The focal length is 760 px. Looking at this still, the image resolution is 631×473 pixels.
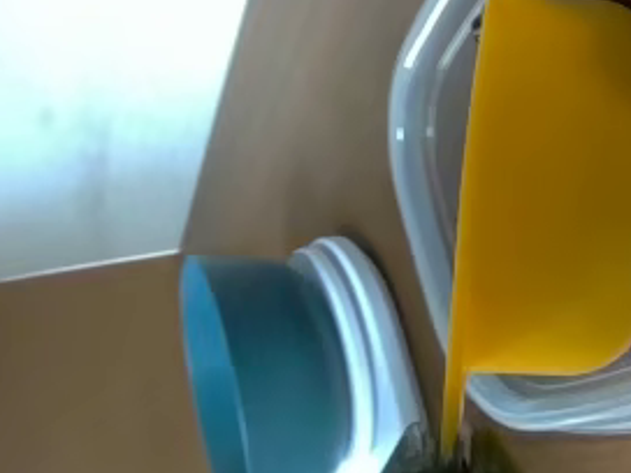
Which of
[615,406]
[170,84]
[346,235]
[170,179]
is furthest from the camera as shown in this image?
[170,179]

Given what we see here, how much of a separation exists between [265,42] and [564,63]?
1.876ft

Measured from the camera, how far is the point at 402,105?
226 mm

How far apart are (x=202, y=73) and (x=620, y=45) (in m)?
0.734

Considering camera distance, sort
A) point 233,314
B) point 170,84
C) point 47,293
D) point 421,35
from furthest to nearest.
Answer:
point 47,293 → point 170,84 → point 233,314 → point 421,35

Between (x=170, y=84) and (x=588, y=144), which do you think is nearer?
(x=588, y=144)

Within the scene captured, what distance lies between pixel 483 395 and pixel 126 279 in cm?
117.0

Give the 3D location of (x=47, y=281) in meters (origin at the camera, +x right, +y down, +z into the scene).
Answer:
(-0.411, 0.068, 1.296)

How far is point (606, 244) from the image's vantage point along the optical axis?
0.306ft

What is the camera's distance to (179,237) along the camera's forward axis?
4.233 ft

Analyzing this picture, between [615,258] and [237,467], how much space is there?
0.470 metres

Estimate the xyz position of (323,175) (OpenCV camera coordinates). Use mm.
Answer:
(8, -45, 552)

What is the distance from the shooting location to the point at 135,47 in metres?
0.733

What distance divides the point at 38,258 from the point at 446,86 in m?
1.124

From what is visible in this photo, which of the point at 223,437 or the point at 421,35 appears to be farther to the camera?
the point at 223,437

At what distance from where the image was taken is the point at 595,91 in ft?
0.310

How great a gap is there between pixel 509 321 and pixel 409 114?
140 millimetres

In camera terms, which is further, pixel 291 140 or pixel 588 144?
pixel 291 140

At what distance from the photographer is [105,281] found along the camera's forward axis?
1312mm

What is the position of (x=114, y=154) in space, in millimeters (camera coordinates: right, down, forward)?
(-230, -99, 946)

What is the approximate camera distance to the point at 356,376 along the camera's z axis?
0.432 m

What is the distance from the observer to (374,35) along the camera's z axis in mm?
429

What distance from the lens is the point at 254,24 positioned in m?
0.679
